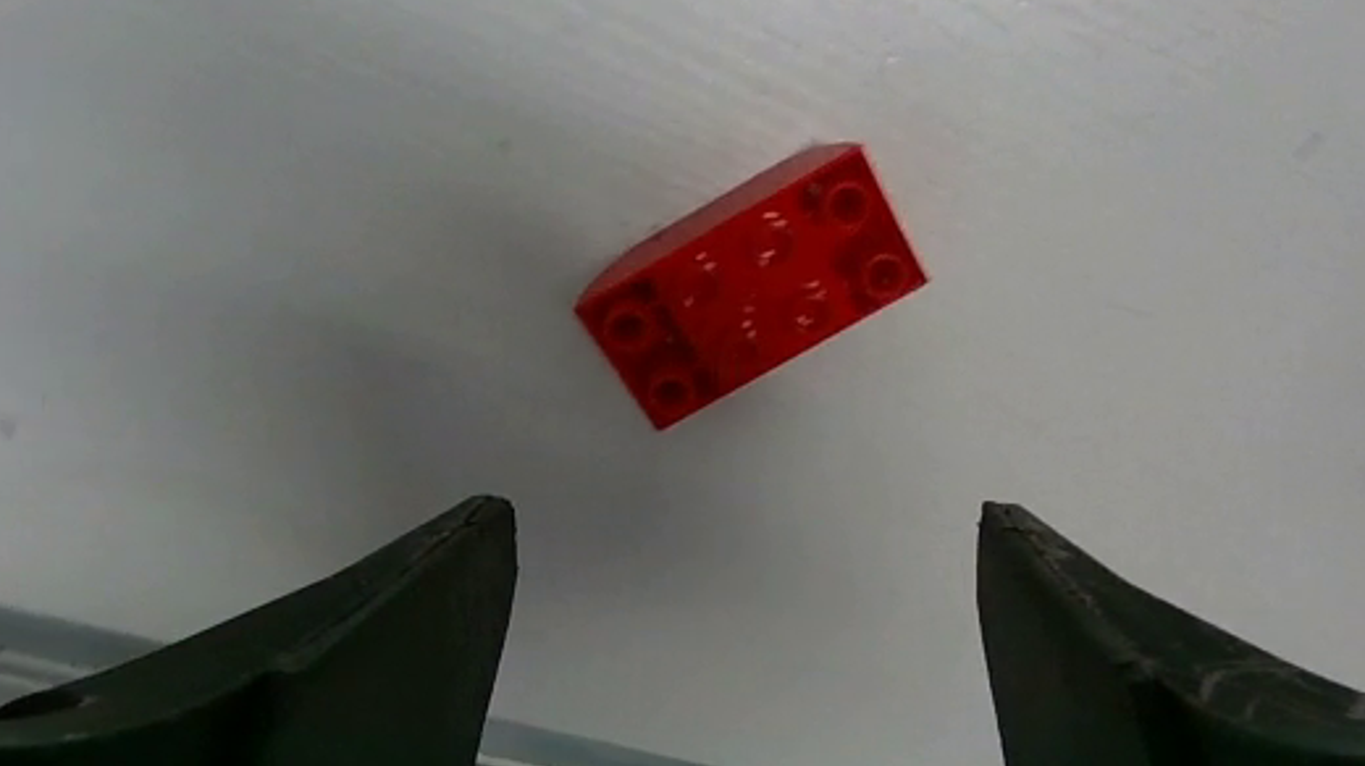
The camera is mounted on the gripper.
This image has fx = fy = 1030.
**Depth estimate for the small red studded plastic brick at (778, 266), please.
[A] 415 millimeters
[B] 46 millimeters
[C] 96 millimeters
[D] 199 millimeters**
D

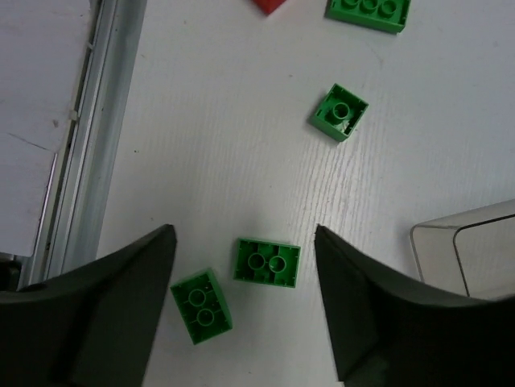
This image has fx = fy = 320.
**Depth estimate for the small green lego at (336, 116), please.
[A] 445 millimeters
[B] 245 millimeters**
B

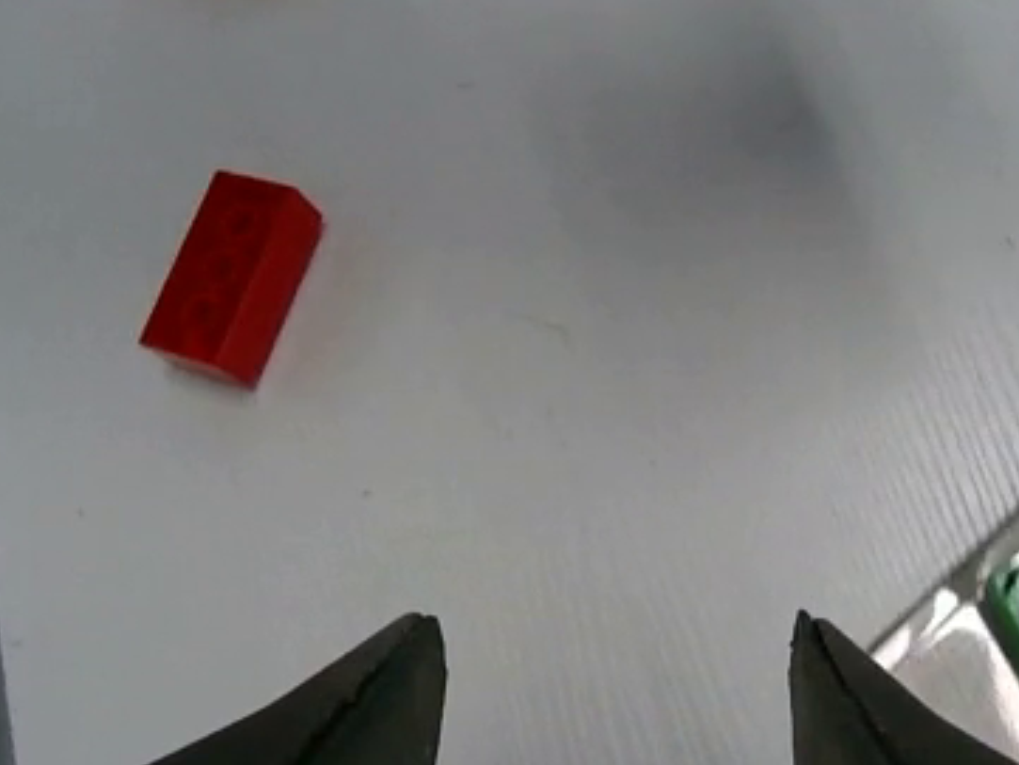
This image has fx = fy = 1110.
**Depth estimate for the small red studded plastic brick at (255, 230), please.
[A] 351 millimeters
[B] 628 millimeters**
A

